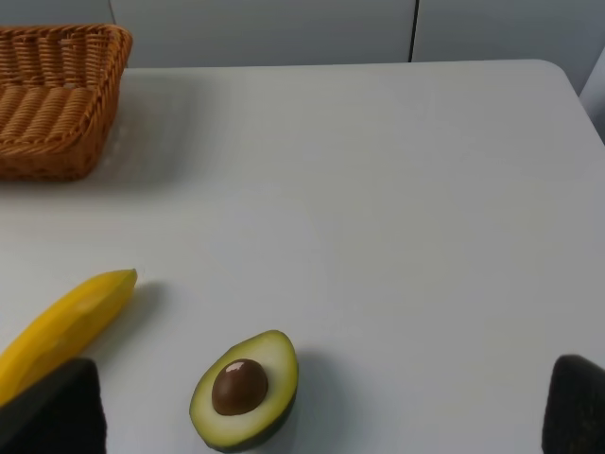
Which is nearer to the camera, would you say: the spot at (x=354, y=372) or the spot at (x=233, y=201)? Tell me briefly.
I'd say the spot at (x=354, y=372).
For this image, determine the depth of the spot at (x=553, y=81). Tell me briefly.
Close to 25.2 in.
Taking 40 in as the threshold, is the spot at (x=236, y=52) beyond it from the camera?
no
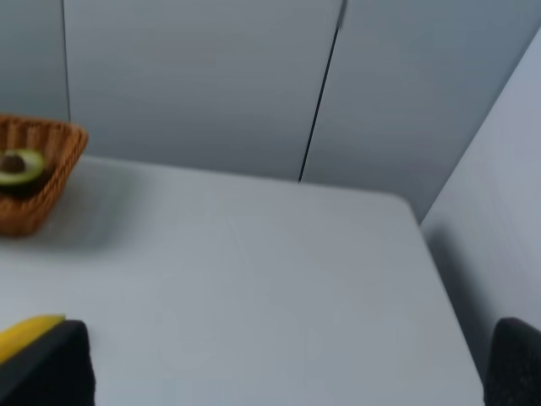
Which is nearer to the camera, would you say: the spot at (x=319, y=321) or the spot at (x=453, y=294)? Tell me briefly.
I'd say the spot at (x=319, y=321).
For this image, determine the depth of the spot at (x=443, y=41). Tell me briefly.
Close to 28.7 in.
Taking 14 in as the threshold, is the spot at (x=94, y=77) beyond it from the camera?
yes
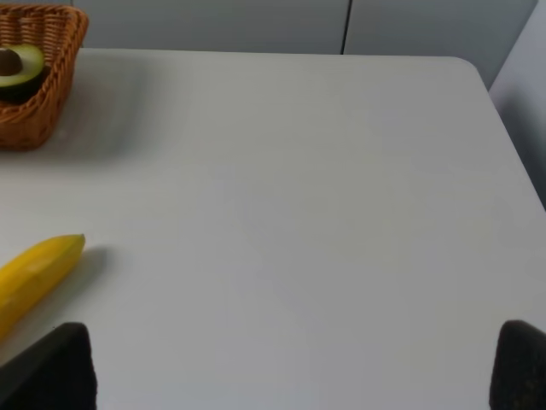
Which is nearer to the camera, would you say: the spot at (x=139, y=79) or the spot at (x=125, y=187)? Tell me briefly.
I'd say the spot at (x=125, y=187).
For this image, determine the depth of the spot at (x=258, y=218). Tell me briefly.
Close to 18.9 in.
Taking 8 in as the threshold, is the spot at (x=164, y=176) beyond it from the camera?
yes
